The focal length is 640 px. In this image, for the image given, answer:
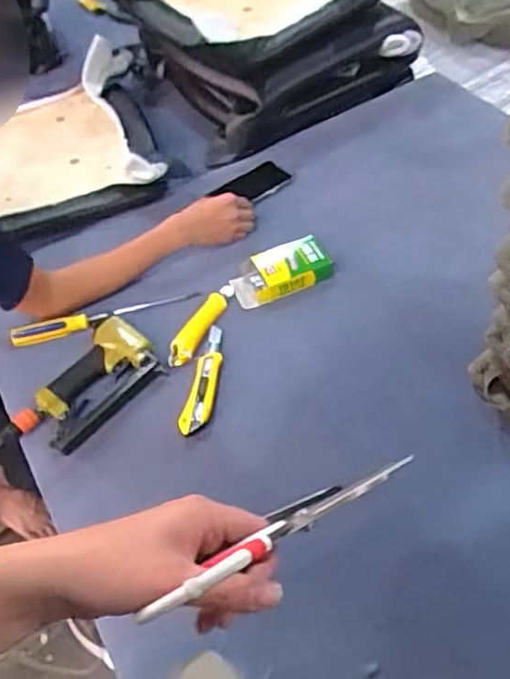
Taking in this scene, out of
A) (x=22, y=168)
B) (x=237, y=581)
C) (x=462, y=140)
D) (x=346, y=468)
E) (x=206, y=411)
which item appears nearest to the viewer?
(x=237, y=581)

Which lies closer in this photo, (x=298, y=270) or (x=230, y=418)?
(x=230, y=418)

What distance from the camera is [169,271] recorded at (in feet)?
3.69

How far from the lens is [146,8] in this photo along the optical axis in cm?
146.0

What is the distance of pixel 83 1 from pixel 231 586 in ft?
6.79

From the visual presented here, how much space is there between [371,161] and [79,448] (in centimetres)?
77.9

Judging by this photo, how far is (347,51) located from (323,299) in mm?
586

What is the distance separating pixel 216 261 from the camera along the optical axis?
1133 mm

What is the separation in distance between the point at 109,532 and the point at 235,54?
1.05 meters

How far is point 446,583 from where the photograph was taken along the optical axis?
2.360 ft

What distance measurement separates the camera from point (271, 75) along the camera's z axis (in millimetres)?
1233

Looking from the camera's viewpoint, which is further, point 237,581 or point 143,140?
point 143,140

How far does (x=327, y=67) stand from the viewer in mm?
1295

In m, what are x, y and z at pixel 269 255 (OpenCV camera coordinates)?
(0.025, -0.144, 1.095)

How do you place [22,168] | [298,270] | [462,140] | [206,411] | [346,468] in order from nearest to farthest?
[346,468]
[206,411]
[298,270]
[462,140]
[22,168]

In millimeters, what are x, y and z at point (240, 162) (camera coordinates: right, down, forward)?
(-29, -368, 1332)

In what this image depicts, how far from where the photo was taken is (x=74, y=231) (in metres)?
1.26

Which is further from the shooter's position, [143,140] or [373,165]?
[143,140]

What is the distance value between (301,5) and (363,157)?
13.50 inches

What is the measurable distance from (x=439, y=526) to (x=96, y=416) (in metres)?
0.50

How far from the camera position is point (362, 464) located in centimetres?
81.8

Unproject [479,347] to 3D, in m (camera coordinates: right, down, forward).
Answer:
(0.318, 0.012, 0.890)

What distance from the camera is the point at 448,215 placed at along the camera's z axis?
113.6 centimetres
